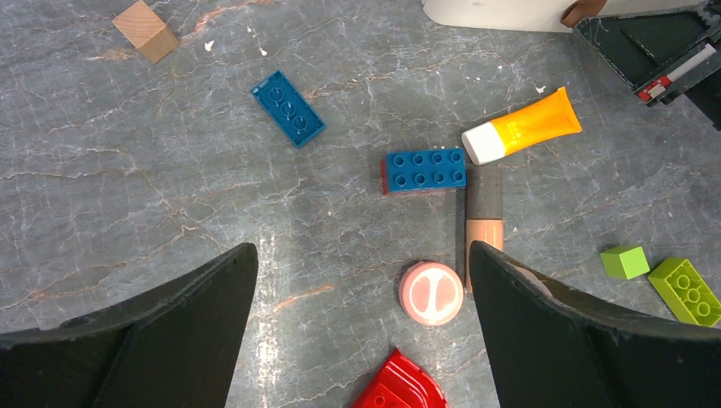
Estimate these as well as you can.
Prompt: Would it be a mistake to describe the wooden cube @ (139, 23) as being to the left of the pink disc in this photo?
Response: No.

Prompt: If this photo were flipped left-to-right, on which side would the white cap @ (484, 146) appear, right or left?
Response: Left.

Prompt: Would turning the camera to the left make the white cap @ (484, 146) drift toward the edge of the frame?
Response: Yes.

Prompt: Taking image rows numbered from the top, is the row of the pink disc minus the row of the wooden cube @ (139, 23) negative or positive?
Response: Positive.

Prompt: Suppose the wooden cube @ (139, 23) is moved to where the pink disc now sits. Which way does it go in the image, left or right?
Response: Right.

